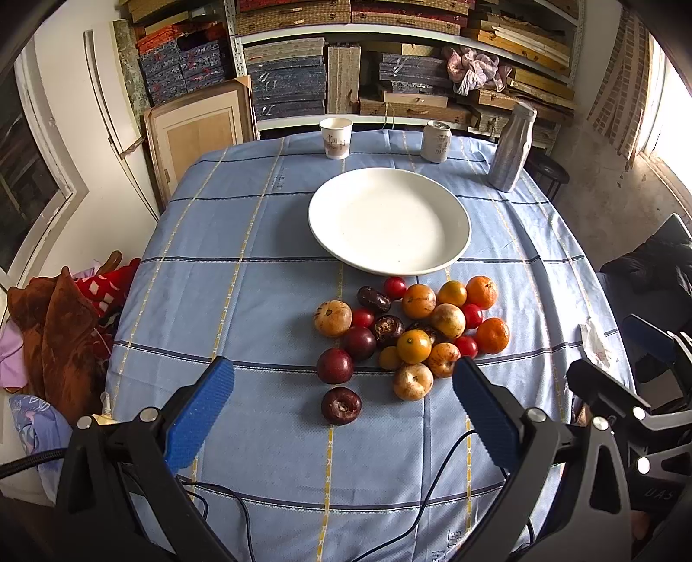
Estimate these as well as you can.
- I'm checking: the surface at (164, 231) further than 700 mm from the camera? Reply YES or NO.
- NO.
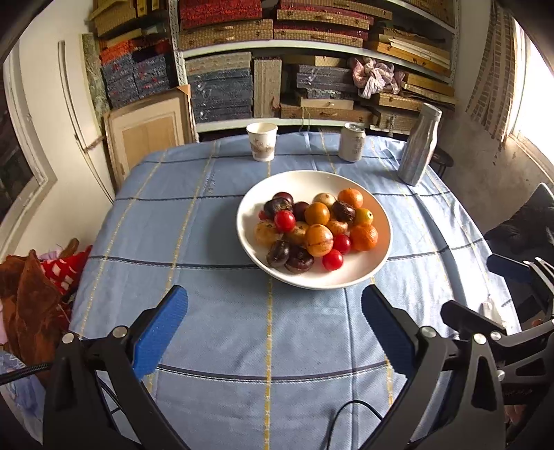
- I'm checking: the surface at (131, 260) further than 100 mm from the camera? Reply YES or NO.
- YES.
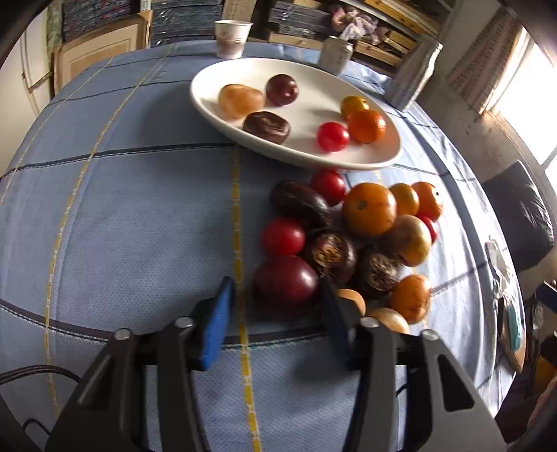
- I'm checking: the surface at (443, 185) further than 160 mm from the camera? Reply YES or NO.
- YES.
